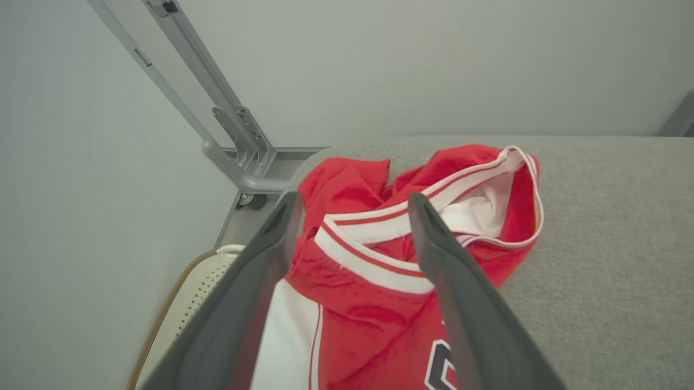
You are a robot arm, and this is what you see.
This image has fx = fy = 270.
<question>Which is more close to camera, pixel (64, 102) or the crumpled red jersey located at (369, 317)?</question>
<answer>The crumpled red jersey located at (369, 317)</answer>
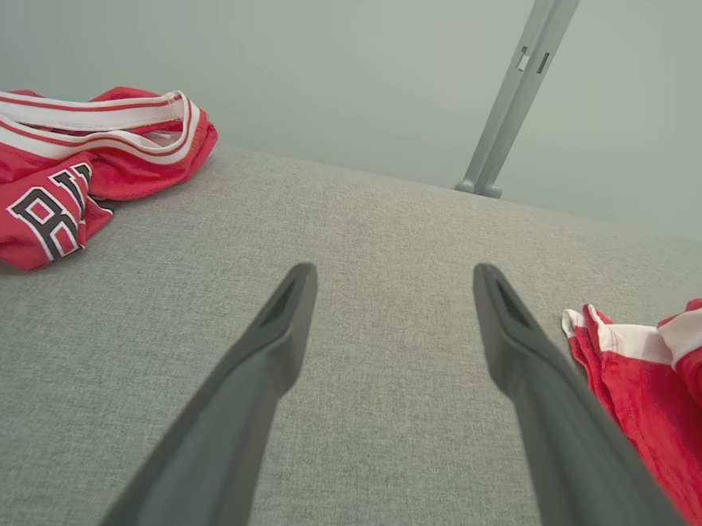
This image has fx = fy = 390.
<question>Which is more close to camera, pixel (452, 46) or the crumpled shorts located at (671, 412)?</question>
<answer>The crumpled shorts located at (671, 412)</answer>
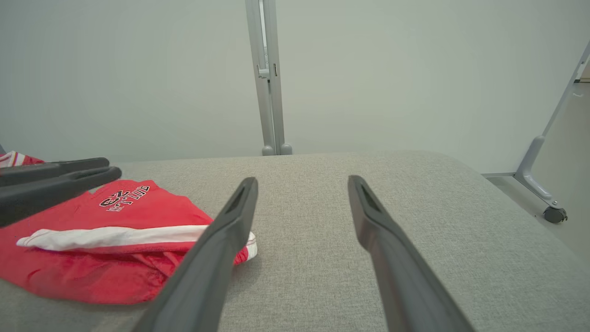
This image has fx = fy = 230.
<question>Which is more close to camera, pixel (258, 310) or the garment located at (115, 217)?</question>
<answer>Pixel (258, 310)</answer>
